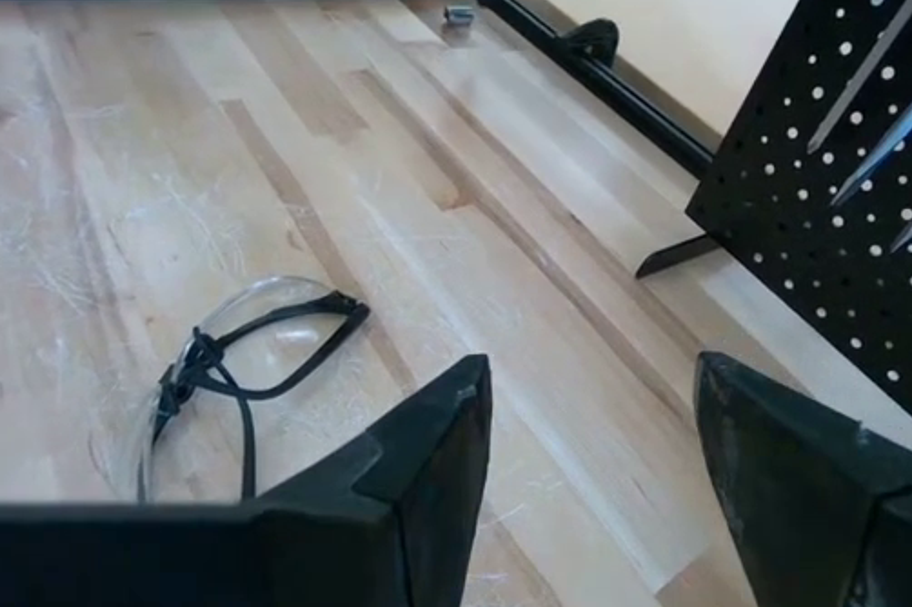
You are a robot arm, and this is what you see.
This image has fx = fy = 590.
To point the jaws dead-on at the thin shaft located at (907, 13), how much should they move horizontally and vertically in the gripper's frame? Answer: 164mm right; 79mm up
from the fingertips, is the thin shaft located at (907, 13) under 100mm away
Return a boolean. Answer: false
